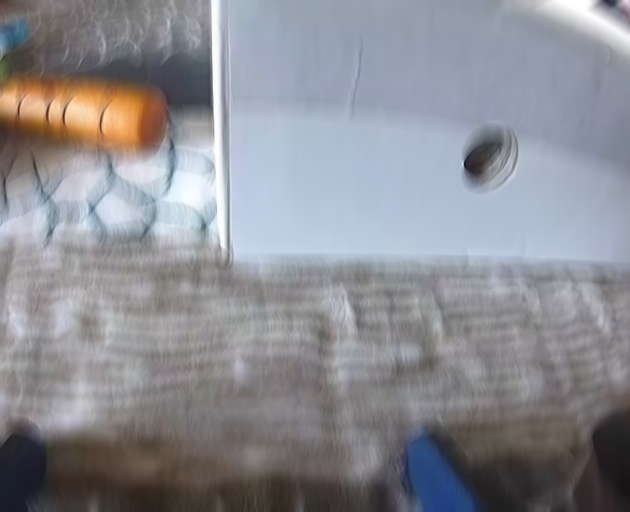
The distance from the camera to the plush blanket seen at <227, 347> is 124 millimetres.
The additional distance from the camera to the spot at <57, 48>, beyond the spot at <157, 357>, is 169 millimetres.
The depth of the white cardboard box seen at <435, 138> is 117 millimetres.
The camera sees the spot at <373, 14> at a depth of 89 millimetres.
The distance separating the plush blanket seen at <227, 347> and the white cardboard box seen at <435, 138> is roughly 86 millimetres.
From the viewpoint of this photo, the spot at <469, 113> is 112 millimetres away.
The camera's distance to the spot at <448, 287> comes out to 156 millimetres.
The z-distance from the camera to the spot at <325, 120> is 109 millimetres.
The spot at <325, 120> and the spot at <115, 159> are 117 millimetres apart.
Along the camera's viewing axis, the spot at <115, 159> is 180 millimetres out.
